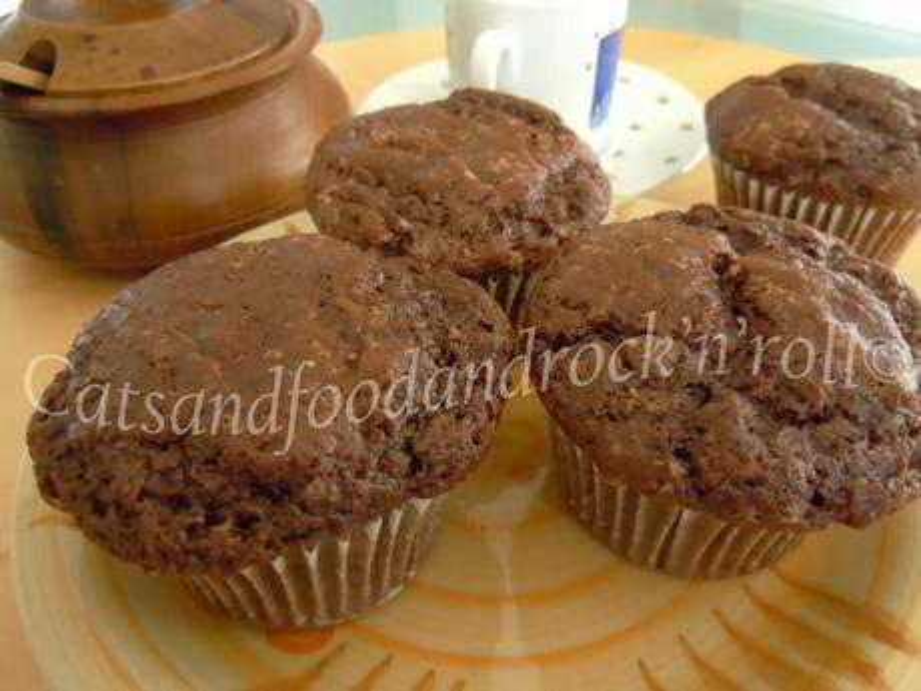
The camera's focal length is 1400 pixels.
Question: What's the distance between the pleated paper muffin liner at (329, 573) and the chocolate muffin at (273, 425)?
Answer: 3.6cm

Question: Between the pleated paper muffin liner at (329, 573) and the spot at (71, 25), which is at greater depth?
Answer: the spot at (71, 25)

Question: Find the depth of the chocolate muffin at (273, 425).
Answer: 27.6cm

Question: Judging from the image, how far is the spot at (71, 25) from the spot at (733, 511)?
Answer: 20.5cm

